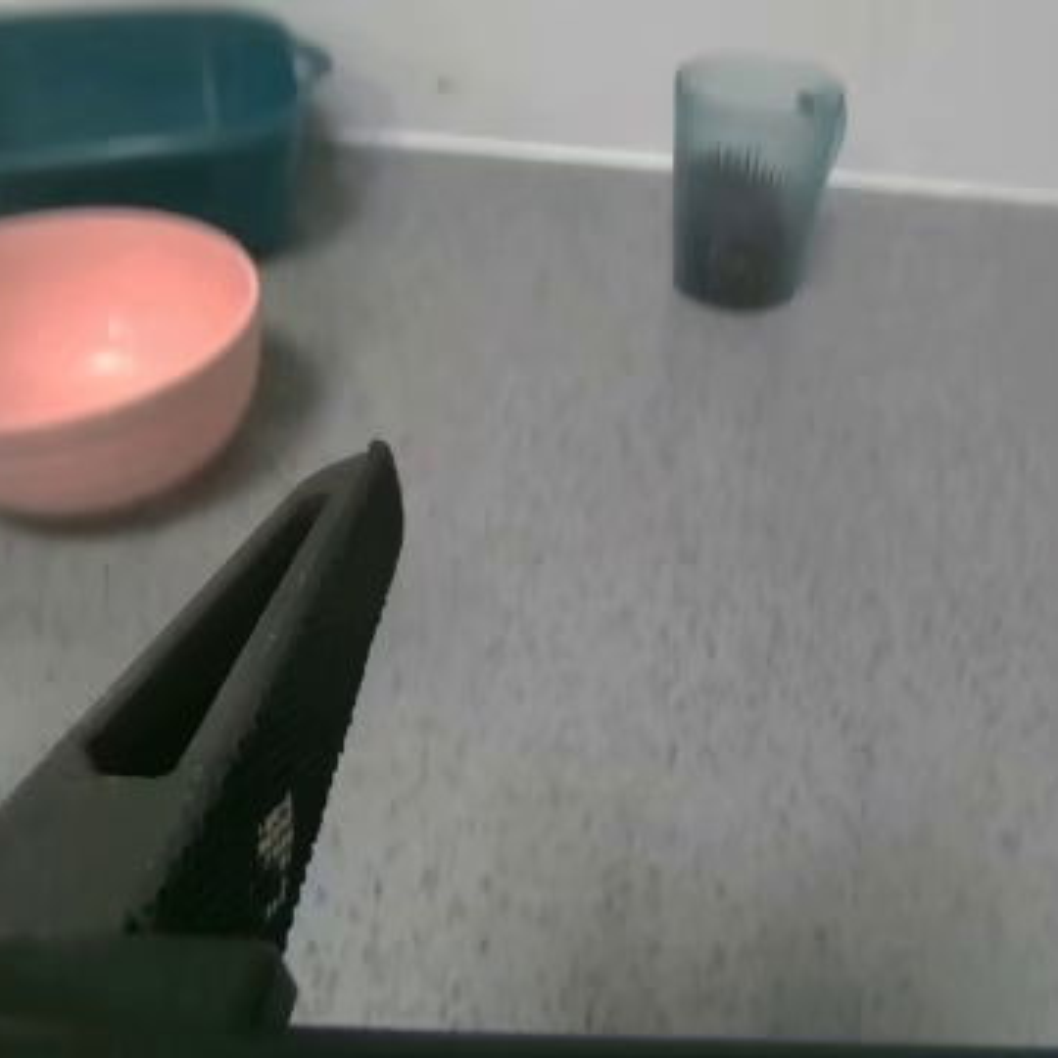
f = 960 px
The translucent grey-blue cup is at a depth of 44 centimetres.
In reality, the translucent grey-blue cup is 7 centimetres wide.
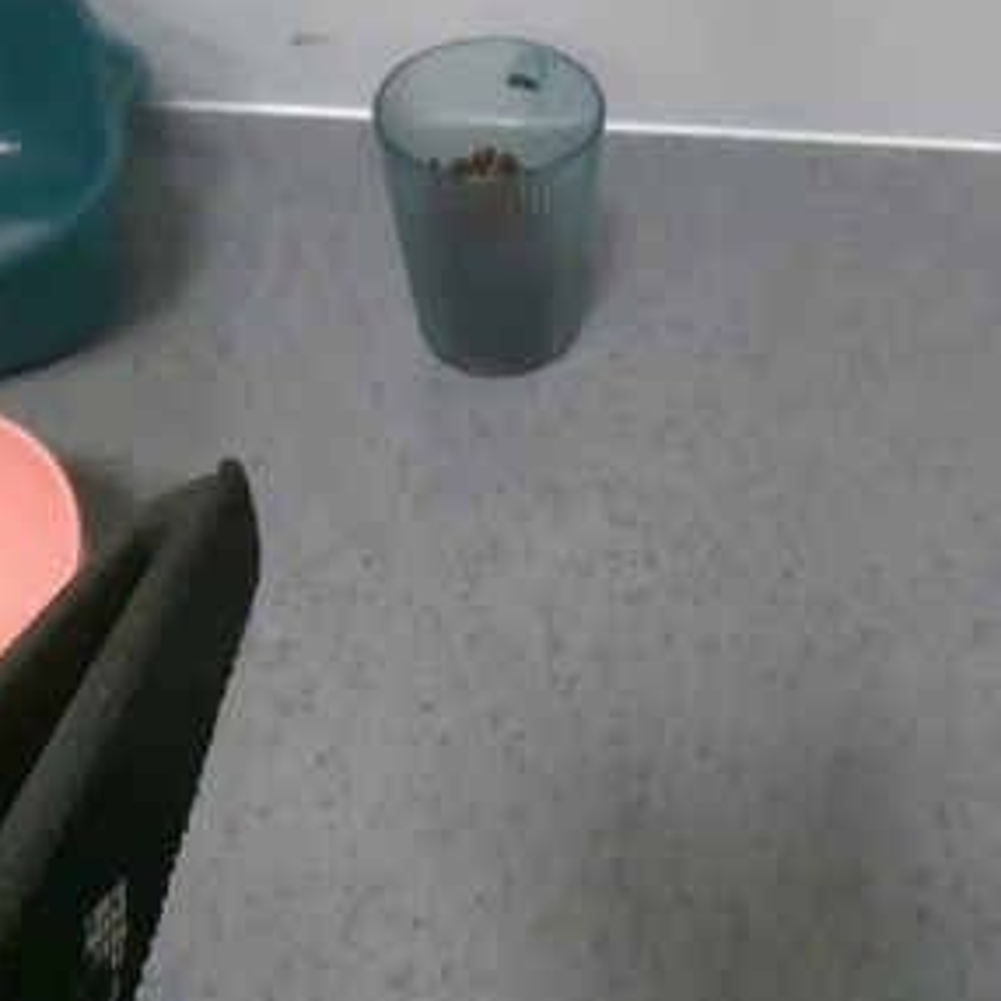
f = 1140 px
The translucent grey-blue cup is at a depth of 46 centimetres.
